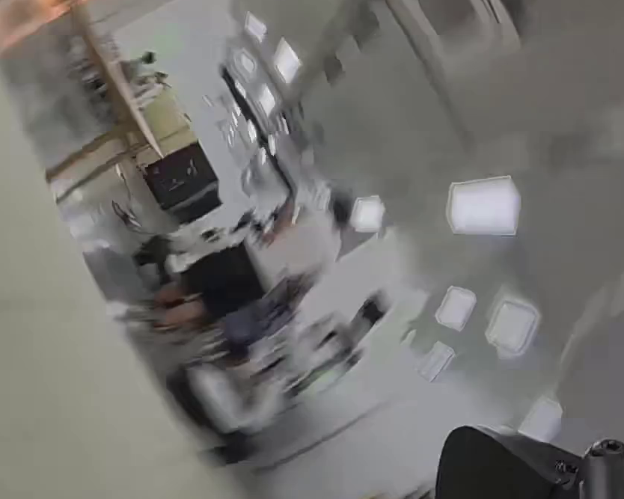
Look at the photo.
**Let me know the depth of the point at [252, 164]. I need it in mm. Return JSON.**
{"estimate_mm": 7780}

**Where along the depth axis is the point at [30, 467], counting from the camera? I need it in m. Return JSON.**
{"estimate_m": 0.367}

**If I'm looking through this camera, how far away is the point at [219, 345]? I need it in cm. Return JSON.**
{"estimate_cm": 266.4}

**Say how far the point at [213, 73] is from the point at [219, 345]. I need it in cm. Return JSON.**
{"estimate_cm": 626.9}

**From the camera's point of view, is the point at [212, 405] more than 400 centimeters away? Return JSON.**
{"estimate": false}

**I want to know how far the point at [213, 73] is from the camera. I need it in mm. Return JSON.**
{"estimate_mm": 7394}

